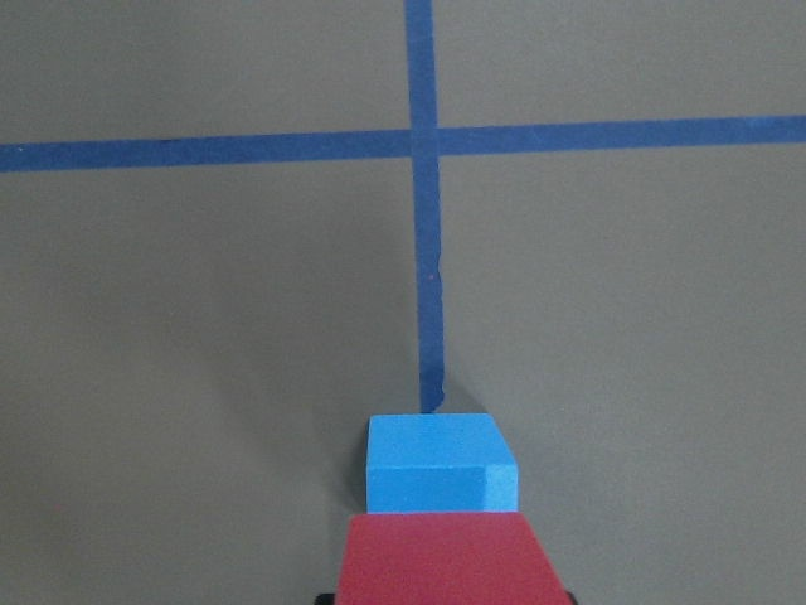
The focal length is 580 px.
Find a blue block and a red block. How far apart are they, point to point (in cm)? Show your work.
Blue block: pixel (432, 463), depth ≈ 18.7 cm
Red block: pixel (430, 557), depth ≈ 14.3 cm
Difference in the image plane ≈ 1.1 cm
Depth difference = 18.7 − 14.3 = 4.4 cm
Straight-line distance = √(difference in the image plane² + depth difference²) = √(1.1² + 4.4²) = 4.5 cm
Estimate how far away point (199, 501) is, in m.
0.239
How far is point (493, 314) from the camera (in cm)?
23.0
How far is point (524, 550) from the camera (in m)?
0.145
